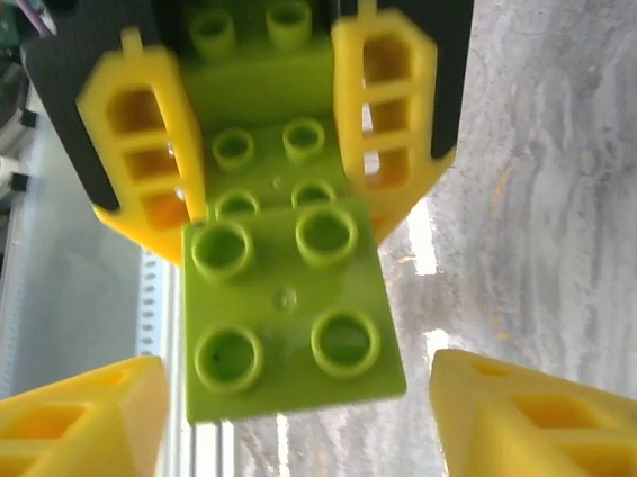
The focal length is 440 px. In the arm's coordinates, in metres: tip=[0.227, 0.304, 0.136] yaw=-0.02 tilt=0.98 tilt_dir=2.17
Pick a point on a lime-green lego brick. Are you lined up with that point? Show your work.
Lime-green lego brick: pixel (277, 299)
Where the gripper would land if lowered straight down: (297, 373)
Error right in the image ~ 0.014 m, after correcting for the viewing angle (in raw pixels, the point is left of the landing spot)
Error up in the image ~ 0.013 m
Image right, in the arm's axes = (cos(yaw), sin(yaw)) = (cos(-0.02), sin(-0.02)) = (1.000, -0.020)
Image up, in the arm's axes = (-sin(yaw), cos(yaw)) = (0.020, 1.000)
Move = error right * image right + error up * image up = 0.014 * (1.000, -0.020) + 0.013 * (0.020, 1.000) = (0.014, 0.013) m
Goal = tip + move = (0.227, 0.304) + (0.014, 0.013) = (0.241, 0.317) m
Distance to move = sqrt(0.014**2 + 0.013**2) = 0.019 m
Lined up (within 0.02 m)? 0.019 < 0.02, so yes
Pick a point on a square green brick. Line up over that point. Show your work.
Square green brick: pixel (265, 173)
Where the gripper would land if lowered straight down: (297, 373)
Error right in the image ~ 0.001 m
Error up in the image ~ 0.042 m
Image right, in the arm's axes = (cos(yaw), sin(yaw)) = (cos(-0.02), sin(-0.02)) = (1.000, -0.020)
Image up, in the arm's axes = (-sin(yaw), cos(yaw)) = (0.020, 1.000)
Move = error right * image right + error up * image up = 0.001 * (1.000, -0.020) + 0.042 * (0.020, 1.000) = (0.002, 0.042) m
Goal = tip + move = (0.227, 0.304) + (0.002, 0.042) = (0.229, 0.346) m
Distance to move = sqrt(0.002**2 + 0.042**2) = 0.042 m
Lined up already (within 0.02 m)? 0.042 >= 0.02, so no
